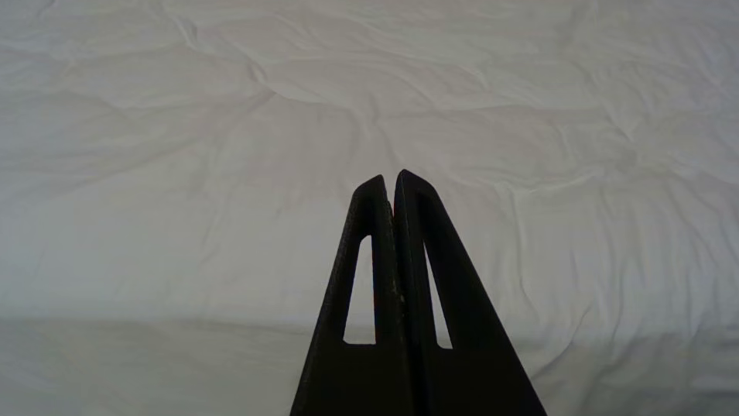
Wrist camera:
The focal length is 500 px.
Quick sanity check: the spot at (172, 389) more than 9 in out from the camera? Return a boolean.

true

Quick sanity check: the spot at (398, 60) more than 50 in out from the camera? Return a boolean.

false

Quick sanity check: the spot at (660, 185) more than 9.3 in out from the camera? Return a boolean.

true

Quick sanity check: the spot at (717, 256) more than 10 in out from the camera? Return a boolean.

true

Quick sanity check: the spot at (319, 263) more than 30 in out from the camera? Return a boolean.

false

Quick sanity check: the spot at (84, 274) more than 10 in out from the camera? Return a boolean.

true

